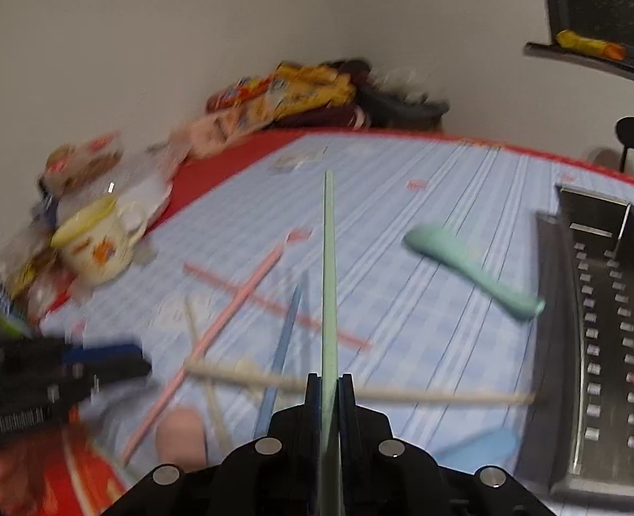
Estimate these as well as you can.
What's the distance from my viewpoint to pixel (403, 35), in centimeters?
103.8 cm

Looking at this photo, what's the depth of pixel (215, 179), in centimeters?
56.5 cm

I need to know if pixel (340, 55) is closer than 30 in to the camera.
No

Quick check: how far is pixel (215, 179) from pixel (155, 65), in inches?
17.3 in

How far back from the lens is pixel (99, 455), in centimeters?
17.1 cm

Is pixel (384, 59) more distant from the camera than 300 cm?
No

